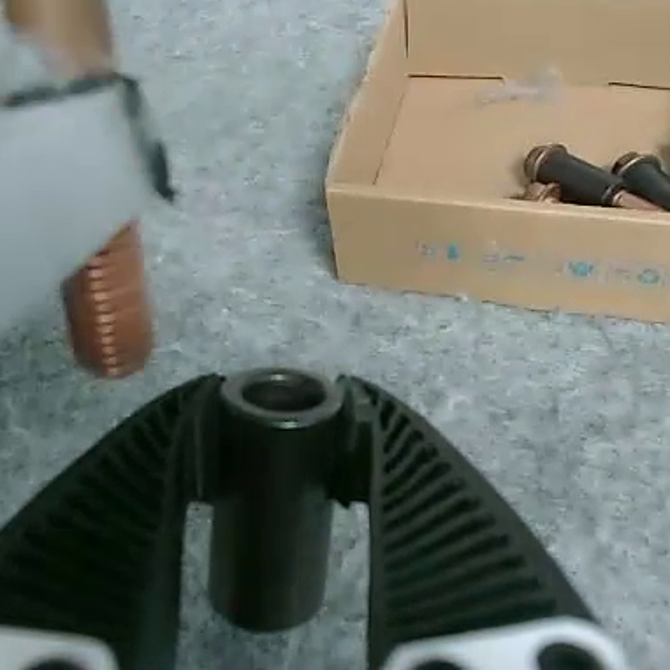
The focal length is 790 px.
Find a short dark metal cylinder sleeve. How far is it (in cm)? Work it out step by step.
Pixel: (276, 415)
Opposite edges: (259, 631), (284, 370)
Apparent size = sqrt((284 - 259)^2 + (631 - 370)^2) = 262 px
Actual size: about 3.9 cm
Depth = focal length * actual size / apparent size = 790 * 3.9 / 262 = 11.8 cm
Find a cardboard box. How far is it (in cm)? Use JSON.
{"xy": [648, 62], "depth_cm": 36.4}
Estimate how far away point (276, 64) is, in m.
0.430
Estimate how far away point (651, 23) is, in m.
0.352
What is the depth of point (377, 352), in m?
0.282
